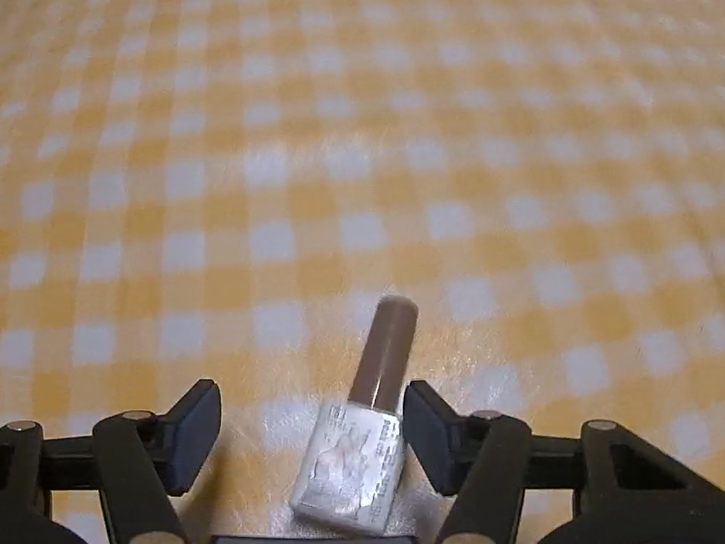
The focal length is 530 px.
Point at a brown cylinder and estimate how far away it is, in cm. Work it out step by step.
Position in the image: (382, 367)
Endpoints: (365, 345), (407, 358)
Span in pixels = √((407 − 365)² + (358 − 345)²) = 44 px
Real span ≈ 1.6 cm
Depth = focal length × real span ÷ span in pixels = 530 × 1.6 ÷ 44 = 19.3 cm
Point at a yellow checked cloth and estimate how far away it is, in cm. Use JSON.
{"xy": [244, 105], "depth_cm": 27.0}
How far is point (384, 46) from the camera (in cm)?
29.0
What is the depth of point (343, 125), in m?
0.261
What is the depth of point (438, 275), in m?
0.214
